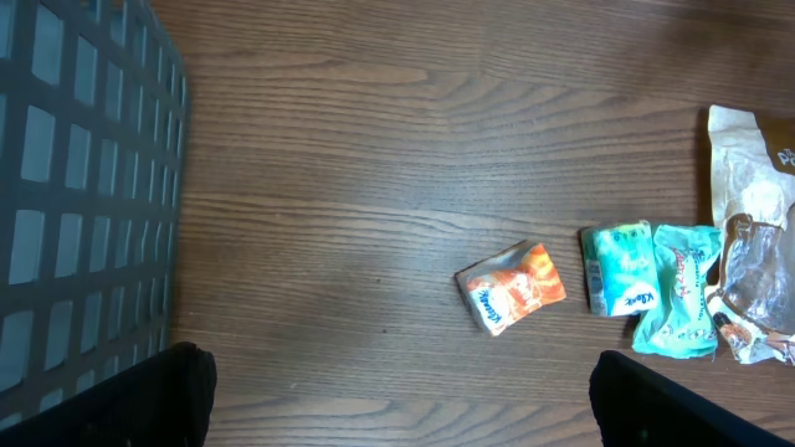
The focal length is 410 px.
breadth of the small orange packet at (x=512, y=283) ... 0.054 m
the small orange packet at (x=512, y=283) size along longest axis ... 0.077 m
3D dist the grey plastic basket at (x=92, y=70) to the small orange packet at (x=512, y=283) ... 0.287 m
camera depth of the grey plastic basket at (x=92, y=70) ... 0.172 m
the small orange packet at (x=512, y=283) camera distance ... 0.317 m
